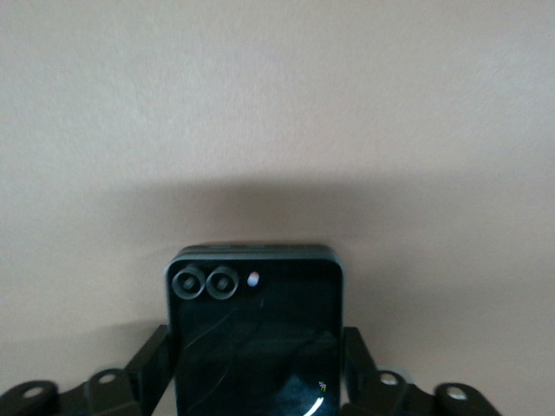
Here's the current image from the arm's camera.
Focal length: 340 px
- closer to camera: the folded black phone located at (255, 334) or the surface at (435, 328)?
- The folded black phone located at (255, 334).
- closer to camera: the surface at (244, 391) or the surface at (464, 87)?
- The surface at (244, 391).
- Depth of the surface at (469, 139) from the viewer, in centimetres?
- 16.3 cm.
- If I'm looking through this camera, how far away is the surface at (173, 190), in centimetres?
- 15.3 cm.
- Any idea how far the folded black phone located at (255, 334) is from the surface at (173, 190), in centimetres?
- 7.3 cm.
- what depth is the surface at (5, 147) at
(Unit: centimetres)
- 14.2 cm.
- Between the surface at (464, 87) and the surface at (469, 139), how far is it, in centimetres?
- 2.5 cm.
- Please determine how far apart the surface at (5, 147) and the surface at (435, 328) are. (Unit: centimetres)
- 22.2 cm.
